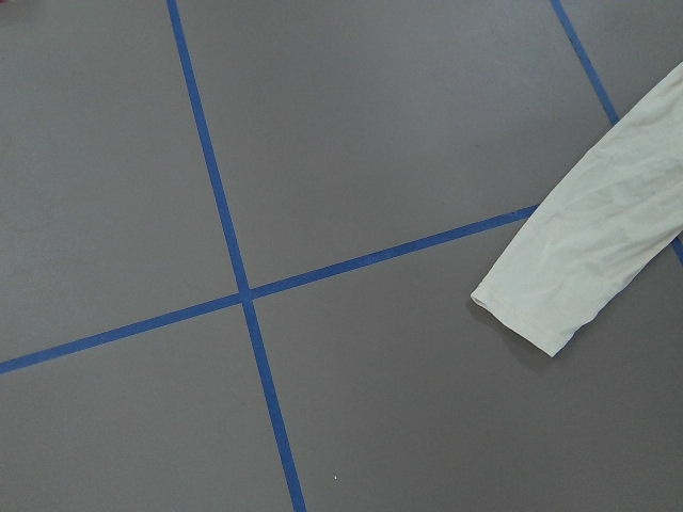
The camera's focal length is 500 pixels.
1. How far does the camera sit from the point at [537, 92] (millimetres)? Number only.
510
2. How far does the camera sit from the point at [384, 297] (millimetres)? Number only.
456
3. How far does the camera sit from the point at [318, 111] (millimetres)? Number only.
506
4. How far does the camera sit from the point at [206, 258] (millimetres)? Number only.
467
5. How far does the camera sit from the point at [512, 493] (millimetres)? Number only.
412
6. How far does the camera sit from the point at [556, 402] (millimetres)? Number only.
431
